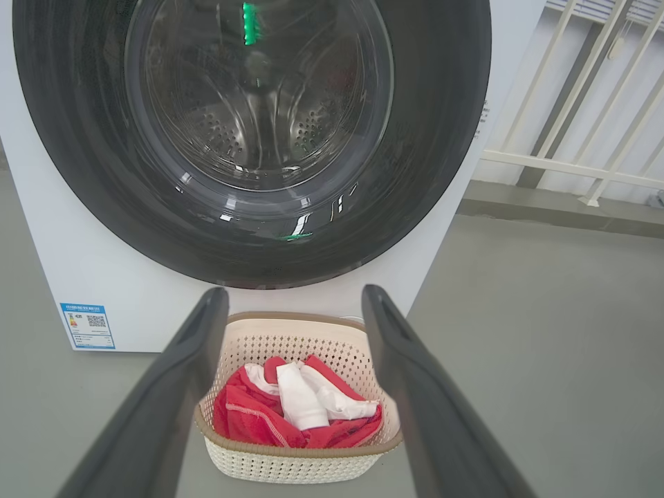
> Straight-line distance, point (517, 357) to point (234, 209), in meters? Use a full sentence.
In the real scene, point (517, 357) and point (234, 209) are separated by 0.792 m, point to point.
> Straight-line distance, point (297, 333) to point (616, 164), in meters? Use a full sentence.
In the real scene, point (297, 333) and point (616, 164) are separated by 1.714 m, point to point.
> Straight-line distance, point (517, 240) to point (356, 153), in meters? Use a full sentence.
In the real scene, point (517, 240) and point (356, 153) are separated by 1.246 m, point to point.
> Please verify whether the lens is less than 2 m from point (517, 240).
Yep.
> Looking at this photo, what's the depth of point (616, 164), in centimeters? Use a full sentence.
Point (616, 164) sits 158.3 cm from the camera.
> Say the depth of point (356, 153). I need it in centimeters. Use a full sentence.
Point (356, 153) is at a depth of 48.6 cm.
